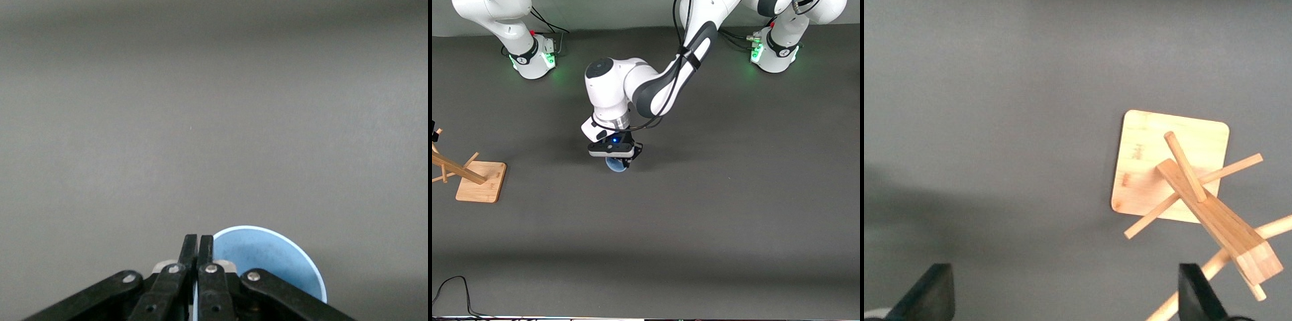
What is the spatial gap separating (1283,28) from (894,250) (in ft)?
2.30

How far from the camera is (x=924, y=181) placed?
2.004 ft

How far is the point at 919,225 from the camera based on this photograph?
62.4 cm

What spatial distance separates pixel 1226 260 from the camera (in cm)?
28.9

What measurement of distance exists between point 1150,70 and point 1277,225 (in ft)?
1.13

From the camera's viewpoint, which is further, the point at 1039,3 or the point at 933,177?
the point at 933,177

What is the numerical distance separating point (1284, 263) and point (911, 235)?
0.60 metres

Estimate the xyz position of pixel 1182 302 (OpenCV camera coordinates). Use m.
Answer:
(0.039, 0.053, 0.144)

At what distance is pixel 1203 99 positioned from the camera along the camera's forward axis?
1.890 feet

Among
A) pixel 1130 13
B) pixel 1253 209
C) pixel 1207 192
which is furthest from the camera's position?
pixel 1253 209

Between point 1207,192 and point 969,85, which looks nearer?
point 1207,192

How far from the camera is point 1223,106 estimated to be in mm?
577

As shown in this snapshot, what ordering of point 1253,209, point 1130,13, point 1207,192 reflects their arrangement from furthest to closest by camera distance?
point 1253,209, point 1130,13, point 1207,192

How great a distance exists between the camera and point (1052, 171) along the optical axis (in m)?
0.60

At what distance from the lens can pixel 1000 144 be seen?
1.959ft

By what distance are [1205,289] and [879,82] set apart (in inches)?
23.55

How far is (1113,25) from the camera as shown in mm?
561

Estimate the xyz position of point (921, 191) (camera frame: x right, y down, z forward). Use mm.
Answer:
(-249, 49, 614)

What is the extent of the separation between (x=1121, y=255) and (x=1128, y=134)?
0.20m

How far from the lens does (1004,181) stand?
1.992ft

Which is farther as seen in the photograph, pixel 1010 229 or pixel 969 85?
pixel 1010 229

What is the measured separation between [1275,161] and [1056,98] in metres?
0.35

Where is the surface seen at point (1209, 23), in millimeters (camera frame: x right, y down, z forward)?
(196, -203, 556)
